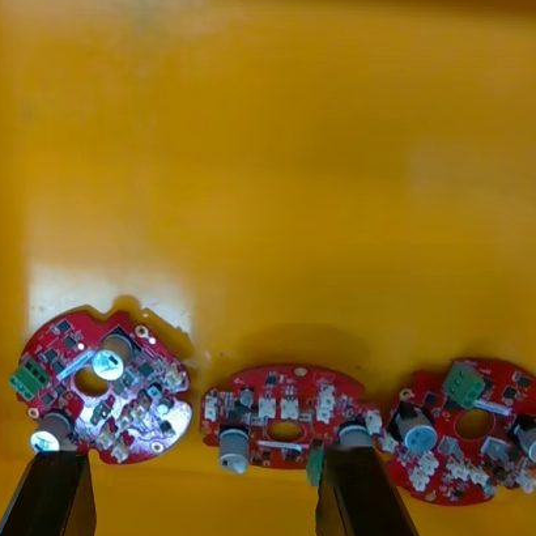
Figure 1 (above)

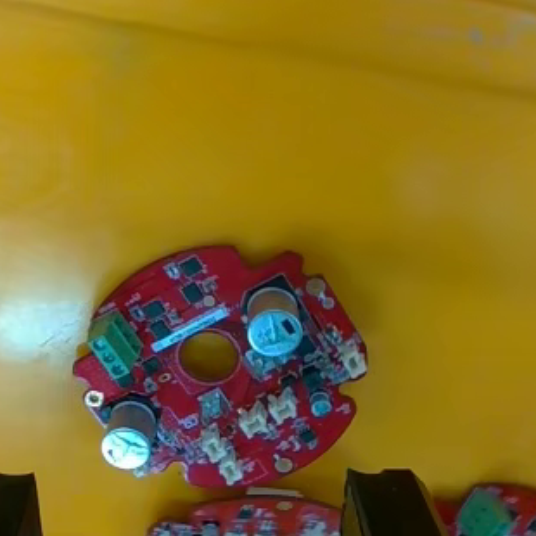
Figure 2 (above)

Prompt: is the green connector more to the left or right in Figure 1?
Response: Right.

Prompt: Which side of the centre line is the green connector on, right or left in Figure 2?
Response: Left.

